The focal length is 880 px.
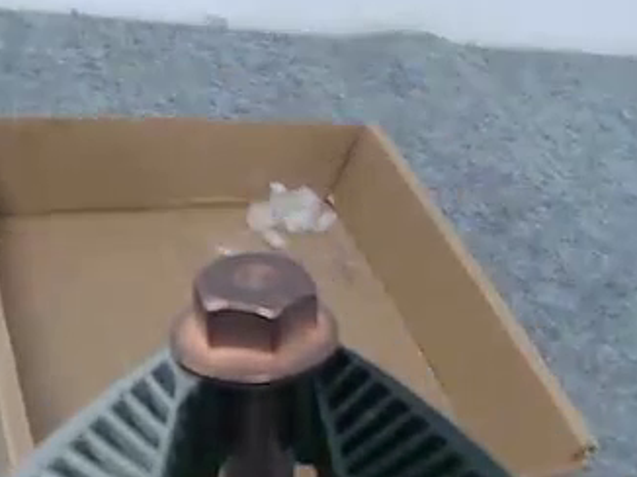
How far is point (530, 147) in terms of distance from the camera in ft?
1.745

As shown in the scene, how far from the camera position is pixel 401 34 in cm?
59.7

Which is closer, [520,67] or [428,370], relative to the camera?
[428,370]

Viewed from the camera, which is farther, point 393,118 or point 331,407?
point 393,118

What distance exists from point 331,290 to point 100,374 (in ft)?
0.350

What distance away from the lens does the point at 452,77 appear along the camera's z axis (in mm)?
577

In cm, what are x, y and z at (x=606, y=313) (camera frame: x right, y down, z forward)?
(13.9, 3.6, 42.2)

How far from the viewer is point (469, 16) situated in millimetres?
605

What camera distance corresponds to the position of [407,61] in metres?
0.580

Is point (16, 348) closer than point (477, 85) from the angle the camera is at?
Yes

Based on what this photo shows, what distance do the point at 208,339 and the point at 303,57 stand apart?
1.498 feet

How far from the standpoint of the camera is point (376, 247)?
1.261 ft

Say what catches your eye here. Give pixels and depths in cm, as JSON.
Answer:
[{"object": "copper bolt", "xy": [256, 429], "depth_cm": 11.7}]

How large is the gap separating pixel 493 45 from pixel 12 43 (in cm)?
33.1

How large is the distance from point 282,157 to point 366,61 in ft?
0.675

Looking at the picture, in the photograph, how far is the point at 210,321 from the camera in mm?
113

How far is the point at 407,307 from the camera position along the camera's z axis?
366 millimetres

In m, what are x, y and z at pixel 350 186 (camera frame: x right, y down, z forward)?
(0.015, -0.023, 0.400)
